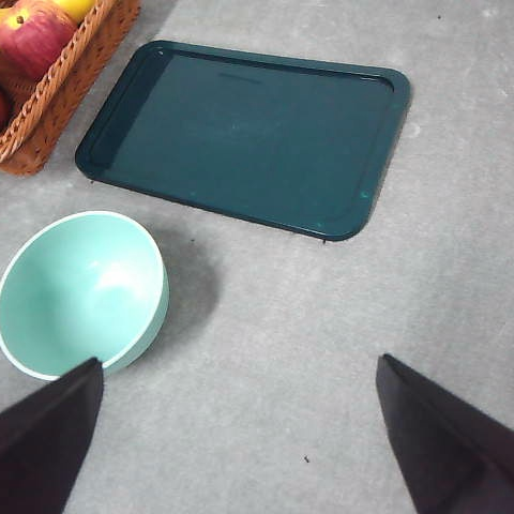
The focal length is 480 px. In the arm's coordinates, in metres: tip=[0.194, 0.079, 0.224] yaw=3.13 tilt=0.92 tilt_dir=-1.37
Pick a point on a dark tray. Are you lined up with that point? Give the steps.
Dark tray: at (246, 134)
Where the gripper would land if lowered straight down: (326, 465)
Error right in the image ≈ -0.043 m
Error up in the image ≈ 0.260 m
Image right, in the arm's axes = (cos(yaw), sin(yaw)) = (cos(3.13), sin(3.13)) = (-1.000, 0.012)
Image up, in the arm's axes = (-sin(yaw), cos(yaw)) = (-0.012, -1.000)
Move = error right × image right + error up × image up = -0.043 × (-1.000, 0.012) + 0.260 × (-0.012, -1.000) = (0.040, -0.261) m
New position = tip + move = (0.194, 0.079) + (0.040, -0.261) = (0.234, -0.182) m
Distance to move = √(0.040² + (-0.261)²) = 0.264 m
Lined up (within 0.02 m)? 0.264 ≥ 0.02, so no
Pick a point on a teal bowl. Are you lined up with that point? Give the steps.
Teal bowl: at (82, 291)
Where the gripper would land if lowered straight down: (326, 465)
Error right in the image ≈ -0.180 m
Error up in the image ≈ 0.129 m
Image right, in the arm's axes = (cos(yaw), sin(yaw)) = (cos(3.13), sin(3.13)) = (-1.000, 0.012)
Image up, in the arm's axes = (-sin(yaw), cos(yaw)) = (-0.012, -1.000)
Move = error right × image right + error up × image up = -0.180 × (-1.000, 0.012) + 0.129 × (-0.012, -1.000) = (0.178, -0.131) m
New position = tip + move = (0.194, 0.079) + (0.178, -0.131) = (0.372, -0.052) m
Distance to move = √(0.178² + (-0.131)²) = 0.221 m
Lined up (within 0.02 m)? 0.221 ≥ 0.02, so no
